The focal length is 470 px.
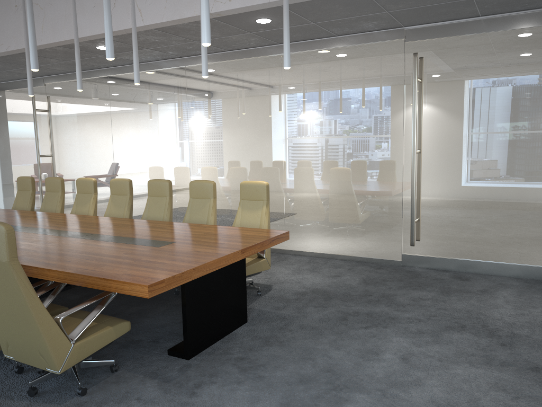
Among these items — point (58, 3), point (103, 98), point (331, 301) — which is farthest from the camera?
point (103, 98)

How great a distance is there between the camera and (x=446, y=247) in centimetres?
685

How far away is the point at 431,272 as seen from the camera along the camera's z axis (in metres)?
6.78

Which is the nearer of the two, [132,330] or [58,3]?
[132,330]

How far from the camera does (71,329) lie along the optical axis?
149 inches

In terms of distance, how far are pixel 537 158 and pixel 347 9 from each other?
10.3 feet

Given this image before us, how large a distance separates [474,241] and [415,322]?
232cm

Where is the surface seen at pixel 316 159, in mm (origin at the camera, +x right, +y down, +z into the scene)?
(745, -719, 7633)

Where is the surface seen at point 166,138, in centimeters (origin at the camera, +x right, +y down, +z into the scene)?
(-202, -125, 908)

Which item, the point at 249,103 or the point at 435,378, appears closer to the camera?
the point at 435,378

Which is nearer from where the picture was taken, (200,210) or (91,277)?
(91,277)

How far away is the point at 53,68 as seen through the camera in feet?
31.2

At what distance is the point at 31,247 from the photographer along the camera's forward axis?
15.7ft

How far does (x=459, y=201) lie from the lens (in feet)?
22.0

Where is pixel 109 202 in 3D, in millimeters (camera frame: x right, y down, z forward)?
(-2574, -13, 7471)

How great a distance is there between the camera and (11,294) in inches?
129

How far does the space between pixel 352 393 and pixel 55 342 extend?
222 cm

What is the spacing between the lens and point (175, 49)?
7.91 metres

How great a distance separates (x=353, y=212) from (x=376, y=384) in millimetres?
3992

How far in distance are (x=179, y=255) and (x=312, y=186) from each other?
12.5 feet

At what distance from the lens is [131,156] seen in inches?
377

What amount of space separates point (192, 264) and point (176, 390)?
3.26 ft

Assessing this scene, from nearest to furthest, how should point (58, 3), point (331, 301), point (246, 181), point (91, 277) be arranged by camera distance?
1. point (91, 277)
2. point (331, 301)
3. point (246, 181)
4. point (58, 3)
